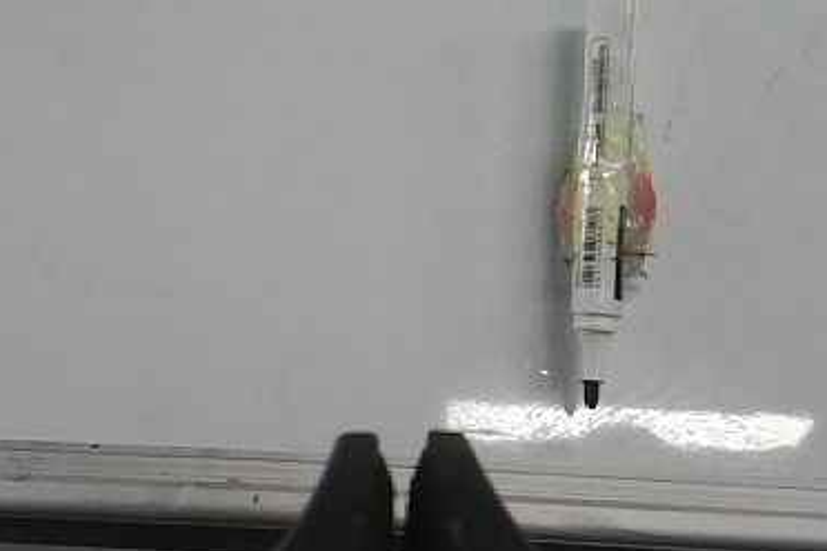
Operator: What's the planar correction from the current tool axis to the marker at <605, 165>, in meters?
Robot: right: 0.062 and down: 0.031
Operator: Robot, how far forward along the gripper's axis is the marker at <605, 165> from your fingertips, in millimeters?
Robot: 205
